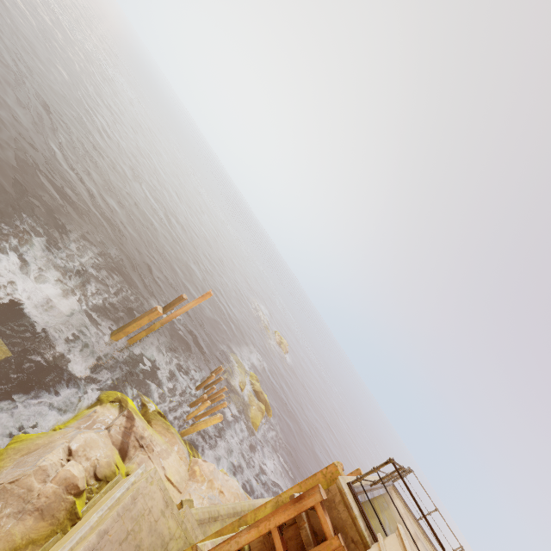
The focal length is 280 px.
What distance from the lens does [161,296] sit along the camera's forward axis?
74.5 feet

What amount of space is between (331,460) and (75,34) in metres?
85.8

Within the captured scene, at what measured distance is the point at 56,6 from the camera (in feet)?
169

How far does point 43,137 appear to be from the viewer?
2070cm

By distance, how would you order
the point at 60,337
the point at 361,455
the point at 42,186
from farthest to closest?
the point at 361,455
the point at 42,186
the point at 60,337

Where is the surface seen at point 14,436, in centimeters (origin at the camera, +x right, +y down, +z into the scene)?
(-762, 471, 804)

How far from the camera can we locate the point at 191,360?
2111cm

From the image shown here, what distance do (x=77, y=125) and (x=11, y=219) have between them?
1997cm

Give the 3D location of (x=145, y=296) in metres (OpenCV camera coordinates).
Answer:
(-9.69, 1.57, 20.47)

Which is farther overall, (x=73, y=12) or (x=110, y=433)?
(x=73, y=12)

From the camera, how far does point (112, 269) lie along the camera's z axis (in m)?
18.8

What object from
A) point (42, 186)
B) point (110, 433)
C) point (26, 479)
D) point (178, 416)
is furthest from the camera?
point (42, 186)

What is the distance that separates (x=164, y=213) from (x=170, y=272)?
13.1m

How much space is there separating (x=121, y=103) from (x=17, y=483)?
6479cm

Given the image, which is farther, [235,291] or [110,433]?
[235,291]

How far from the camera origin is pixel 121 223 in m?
24.0

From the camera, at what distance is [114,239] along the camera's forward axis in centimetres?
2122

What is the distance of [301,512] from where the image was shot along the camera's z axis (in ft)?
16.3

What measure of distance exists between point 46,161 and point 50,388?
657 inches

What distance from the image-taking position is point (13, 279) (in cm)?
1121

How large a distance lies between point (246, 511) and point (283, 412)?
75.4 ft

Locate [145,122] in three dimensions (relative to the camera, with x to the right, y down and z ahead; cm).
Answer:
(-3039, -3560, 6419)

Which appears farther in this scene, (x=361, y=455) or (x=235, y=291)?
(x=361, y=455)
